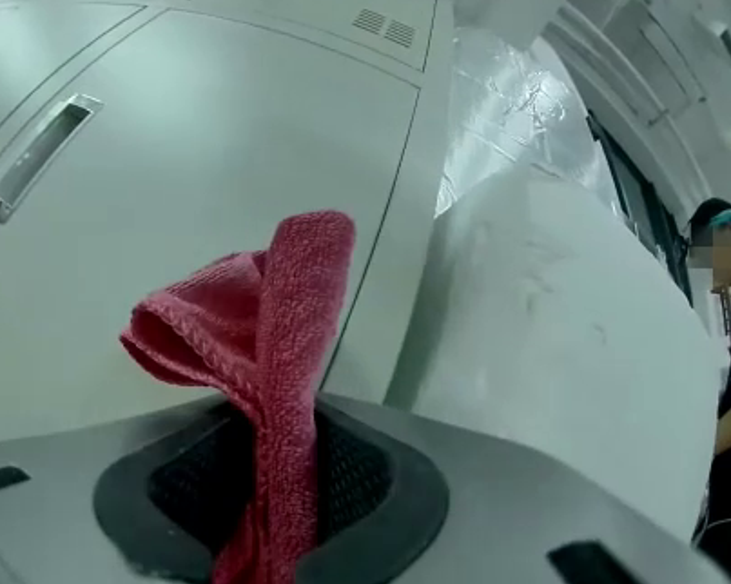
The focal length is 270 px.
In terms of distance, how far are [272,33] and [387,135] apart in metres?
0.146

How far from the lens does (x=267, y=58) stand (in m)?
0.157

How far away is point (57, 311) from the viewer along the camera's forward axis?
76 millimetres

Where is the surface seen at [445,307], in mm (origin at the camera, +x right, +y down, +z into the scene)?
(44, 9, 158)

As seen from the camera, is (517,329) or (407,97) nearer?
(517,329)

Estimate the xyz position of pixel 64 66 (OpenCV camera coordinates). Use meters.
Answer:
(-0.230, -0.184, 0.085)

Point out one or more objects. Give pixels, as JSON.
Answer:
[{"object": "cloth", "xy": [265, 347]}]

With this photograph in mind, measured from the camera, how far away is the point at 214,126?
0.129 metres

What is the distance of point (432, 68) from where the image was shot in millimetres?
229

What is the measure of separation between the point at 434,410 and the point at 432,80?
0.875 feet

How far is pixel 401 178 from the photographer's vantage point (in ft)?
0.557

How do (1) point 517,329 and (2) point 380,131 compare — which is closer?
(1) point 517,329

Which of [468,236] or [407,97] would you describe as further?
[407,97]

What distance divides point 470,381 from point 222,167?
16.8cm

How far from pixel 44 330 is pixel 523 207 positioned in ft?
0.843

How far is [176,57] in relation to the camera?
12.8cm

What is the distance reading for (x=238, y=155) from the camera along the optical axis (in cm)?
13.1

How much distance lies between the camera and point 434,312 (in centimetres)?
15.7
